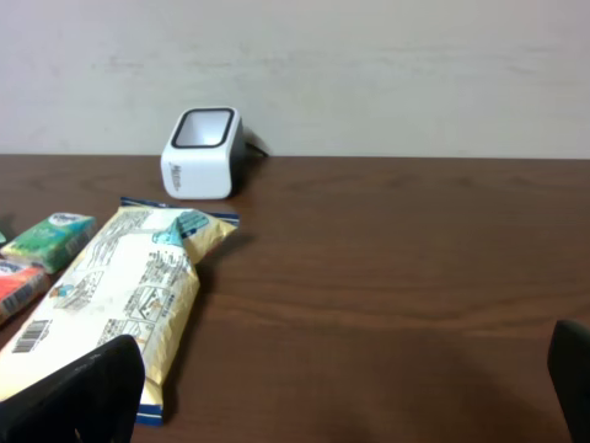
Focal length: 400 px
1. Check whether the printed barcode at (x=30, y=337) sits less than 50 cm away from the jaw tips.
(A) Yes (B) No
A
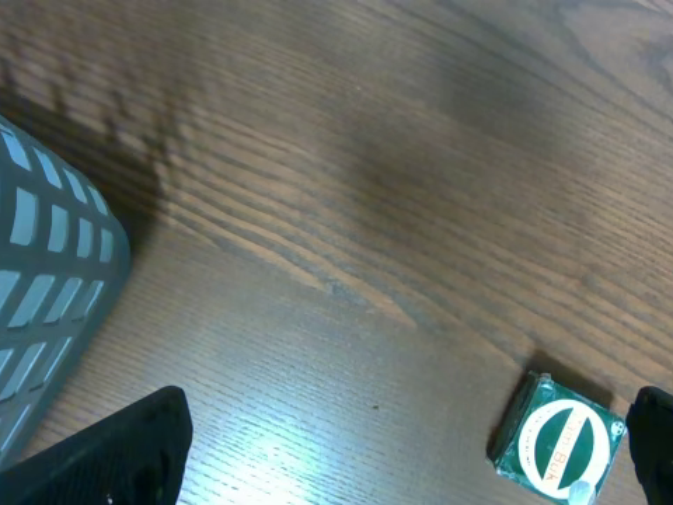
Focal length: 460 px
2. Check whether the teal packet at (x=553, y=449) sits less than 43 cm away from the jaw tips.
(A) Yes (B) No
A
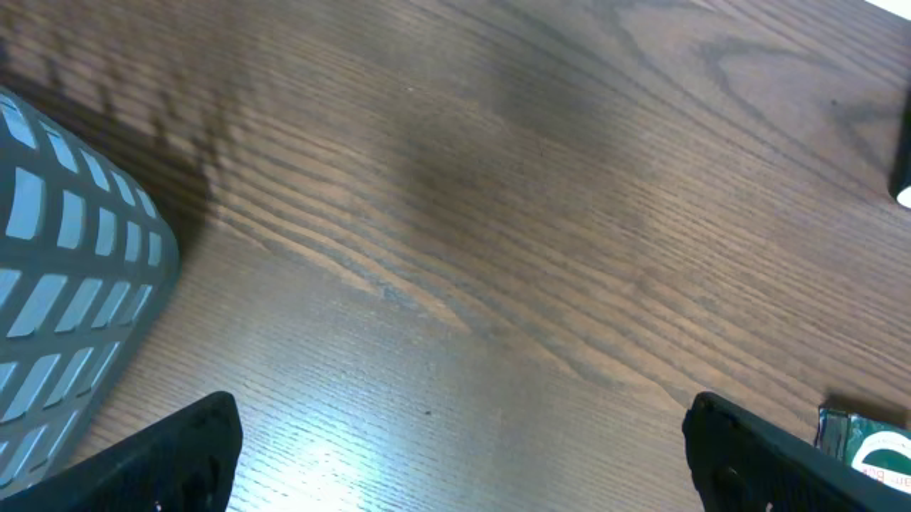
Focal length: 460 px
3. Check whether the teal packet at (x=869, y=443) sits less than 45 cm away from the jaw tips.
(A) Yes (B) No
A
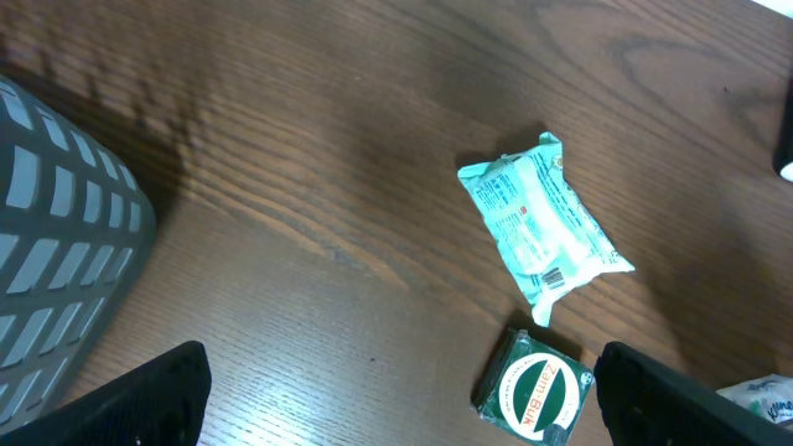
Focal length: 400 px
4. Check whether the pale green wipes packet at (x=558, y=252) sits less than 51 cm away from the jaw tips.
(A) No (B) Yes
B
